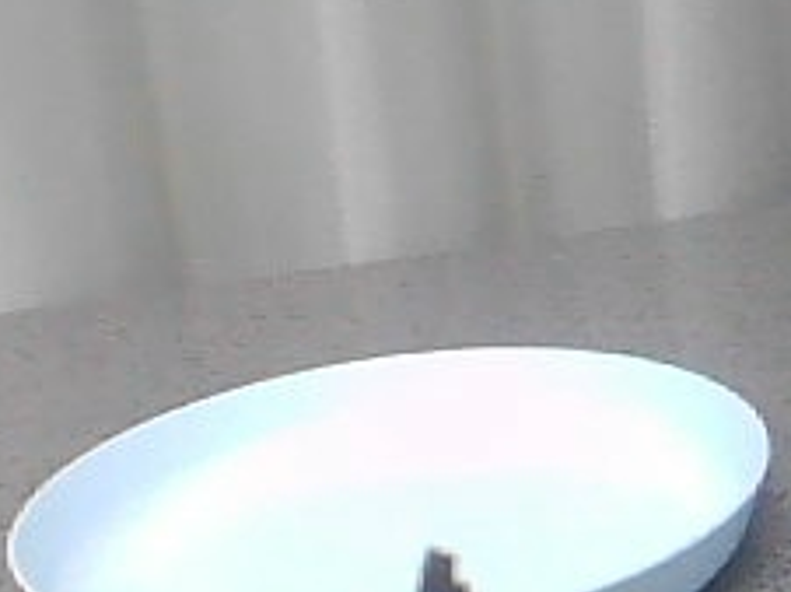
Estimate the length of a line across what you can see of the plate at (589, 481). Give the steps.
True size ~ 17.6 cm
Edges: (13, 570), (763, 472)
Size in the image = sqrt((763 - 13)**2 + (570 - 472)**2) = 756 px
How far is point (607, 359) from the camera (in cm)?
48.0
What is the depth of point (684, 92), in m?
0.697
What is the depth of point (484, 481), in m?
0.459
